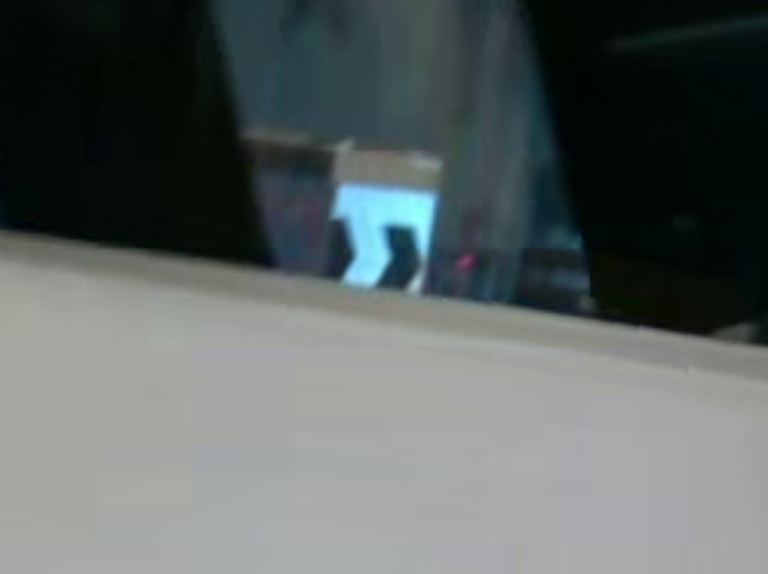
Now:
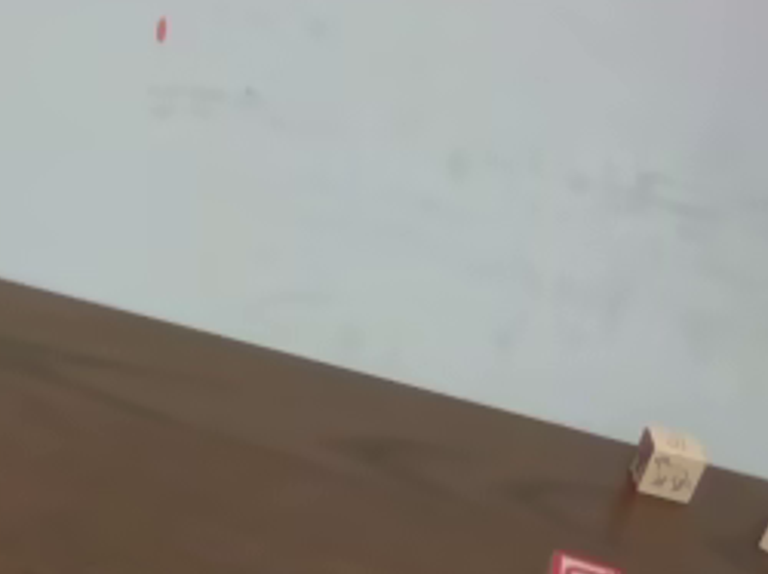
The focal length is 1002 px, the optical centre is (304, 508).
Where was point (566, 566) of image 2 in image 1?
out of view
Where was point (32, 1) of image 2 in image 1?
out of view
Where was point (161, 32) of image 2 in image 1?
out of view
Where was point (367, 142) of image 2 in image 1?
out of view
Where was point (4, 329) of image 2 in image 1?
out of view
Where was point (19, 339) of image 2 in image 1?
out of view
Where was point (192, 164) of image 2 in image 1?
out of view
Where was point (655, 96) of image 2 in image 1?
out of view
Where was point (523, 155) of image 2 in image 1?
out of view
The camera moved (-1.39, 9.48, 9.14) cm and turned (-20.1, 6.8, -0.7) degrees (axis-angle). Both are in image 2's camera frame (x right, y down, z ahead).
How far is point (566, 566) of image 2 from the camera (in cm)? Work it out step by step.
Same point in image 1: out of view, so can't triangulate
Depth by eye ~ 41.5 cm
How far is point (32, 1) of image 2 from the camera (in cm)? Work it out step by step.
Same point in image 1: out of view, so can't triangulate
Depth by eye ~ 55.2 cm
